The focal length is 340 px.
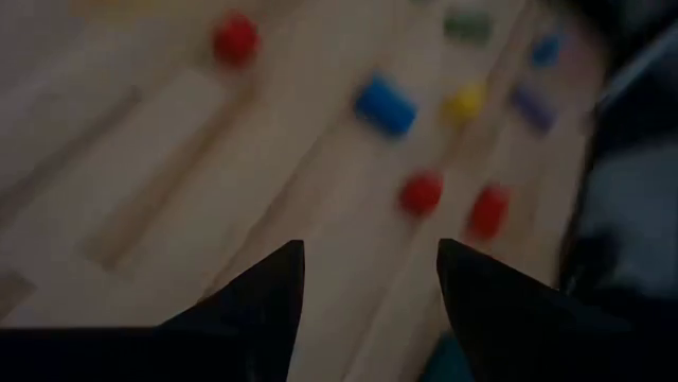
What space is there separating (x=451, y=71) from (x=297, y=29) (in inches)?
7.45

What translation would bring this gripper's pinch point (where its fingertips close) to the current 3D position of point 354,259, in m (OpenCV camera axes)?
(0.002, 0.039, 0.198)

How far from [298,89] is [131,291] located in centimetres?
21.6

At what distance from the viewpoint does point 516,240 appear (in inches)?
15.19

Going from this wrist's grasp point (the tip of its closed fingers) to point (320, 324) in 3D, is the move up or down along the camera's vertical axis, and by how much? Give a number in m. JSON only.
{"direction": "down", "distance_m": 0.088}

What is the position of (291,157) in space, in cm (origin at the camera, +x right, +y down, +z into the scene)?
(-4.4, -3.3, 30.7)

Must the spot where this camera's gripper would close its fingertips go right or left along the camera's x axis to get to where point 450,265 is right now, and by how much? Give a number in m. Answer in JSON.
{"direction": "right", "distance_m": 0.020}

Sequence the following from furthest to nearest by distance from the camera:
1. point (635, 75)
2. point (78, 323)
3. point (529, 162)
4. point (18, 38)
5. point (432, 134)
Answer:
1. point (635, 75)
2. point (529, 162)
3. point (432, 134)
4. point (18, 38)
5. point (78, 323)

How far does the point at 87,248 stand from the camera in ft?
0.771

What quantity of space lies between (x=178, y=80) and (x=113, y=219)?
123 mm

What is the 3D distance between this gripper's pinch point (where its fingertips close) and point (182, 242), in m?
0.198

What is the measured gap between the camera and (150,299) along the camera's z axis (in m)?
0.242

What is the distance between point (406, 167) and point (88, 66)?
0.934ft

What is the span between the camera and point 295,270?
0.089 meters

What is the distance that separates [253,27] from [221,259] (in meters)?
0.212

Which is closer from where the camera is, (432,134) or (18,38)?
(18,38)

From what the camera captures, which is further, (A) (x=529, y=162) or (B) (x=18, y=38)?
(A) (x=529, y=162)

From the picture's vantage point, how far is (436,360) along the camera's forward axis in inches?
11.94

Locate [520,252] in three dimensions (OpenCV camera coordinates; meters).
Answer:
(0.202, 0.065, 0.383)

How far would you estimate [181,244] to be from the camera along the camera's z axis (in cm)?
25.8

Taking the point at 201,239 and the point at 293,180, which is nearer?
the point at 201,239

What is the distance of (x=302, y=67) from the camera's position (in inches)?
13.09

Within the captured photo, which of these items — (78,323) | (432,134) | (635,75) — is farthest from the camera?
(635,75)

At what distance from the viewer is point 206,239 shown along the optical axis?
26.5 centimetres

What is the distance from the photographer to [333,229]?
12.05 inches

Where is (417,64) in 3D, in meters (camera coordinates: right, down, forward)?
(0.087, -0.148, 0.390)

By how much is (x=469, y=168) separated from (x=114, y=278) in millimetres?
347
